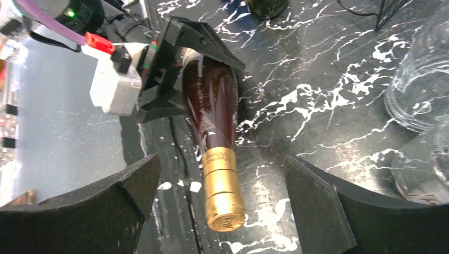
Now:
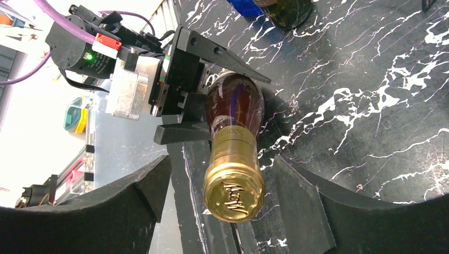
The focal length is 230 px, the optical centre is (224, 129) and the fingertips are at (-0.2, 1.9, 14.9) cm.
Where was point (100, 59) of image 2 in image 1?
[81, 17]
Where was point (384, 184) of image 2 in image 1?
[328, 169]
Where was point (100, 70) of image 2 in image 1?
[77, 28]
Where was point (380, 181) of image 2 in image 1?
[325, 167]
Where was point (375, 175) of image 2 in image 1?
[322, 161]
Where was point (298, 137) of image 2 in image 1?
[261, 123]
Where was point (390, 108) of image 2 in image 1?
[340, 107]
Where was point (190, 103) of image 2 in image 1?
[167, 77]
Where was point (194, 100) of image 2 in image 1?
[171, 73]
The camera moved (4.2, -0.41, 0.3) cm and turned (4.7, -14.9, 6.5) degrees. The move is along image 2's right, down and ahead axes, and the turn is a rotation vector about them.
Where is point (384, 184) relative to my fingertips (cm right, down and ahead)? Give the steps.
Same point in image 1: (328, 169)
Lens distortion: small
With the camera's turn undone = (328, 169) rotated by (-4.7, 14.9, -6.5) degrees = (421, 180)
Disparity in x = 421 - 384 = 37 px
Pixels from centre = 421 - 224 = 197 px
Depth = (focal length · move right - pixels from centre · move ahead) / disparity = (230 · 4.2 - 197 · 0.3) / 37 = (966 - 59.1) / 37 = 906.9 / 37 = 24.5 cm
Right of the camera ≈ 17.2 cm
Down from the camera ≈ 5.9 cm
From the fingertips = (right, down, depth) - fingertips = (17.2, 5.9, 24.5) - (-0.2, 1.9, 14.9) = (17.4, 4.0, 9.6) cm
Between the fingers? no
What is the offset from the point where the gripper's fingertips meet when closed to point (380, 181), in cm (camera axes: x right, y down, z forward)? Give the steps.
Same point in image 1: (325, 167)
Lens distortion: small
With the camera's turn undone = (325, 167) rotated by (-4.7, 14.9, -6.5) degrees = (416, 177)
Disparity in x = 416 - 380 = 36 px
Pixels from centre = 416 - 224 = 192 px
Depth = (focal length · move right - pixels from centre · move ahead) / disparity = (230 · 4.2 - 192 · 0.3) / 36 = (966 - 57.6) / 36 = 908.4 / 36 = 25.2 cm
Right of the camera ≈ 17.3 cm
Down from the camera ≈ 5.8 cm
From the fingertips = (right, down, depth) - fingertips = (17.3, 5.8, 25.2) - (-0.2, 1.9, 14.9) = (17.5, 3.9, 10.3) cm
Between the fingers? no
